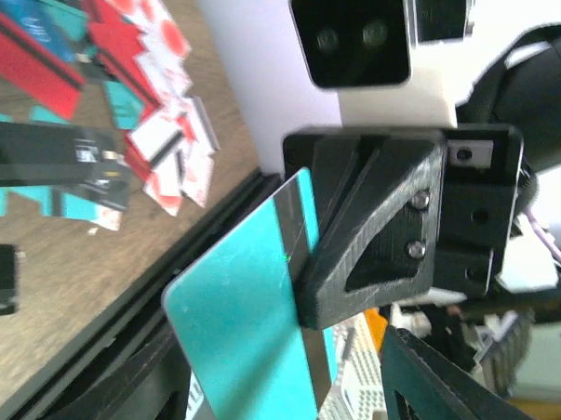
does the point at (448, 40) sit further than 7.2 centimetres away from the lens
Answer yes or no.
Yes.
Order the point at (242, 181) and the point at (401, 242) by distance to the camera: which is closest?
Pretty sure it's the point at (401, 242).
For the point at (391, 117) and the point at (263, 349), which is farther from the camera?
The point at (391, 117), I'd say.
The point at (144, 362) is how far from the camera? A rough figure will do.
I'd say 7 centimetres.
Depth reading at the point at (271, 413)? A rough figure will do.
Roughly 10 centimetres.
Quick check: how far is the point at (401, 242) from the point at (448, 40)? A rough figure will do.
My estimate is 8 centimetres.
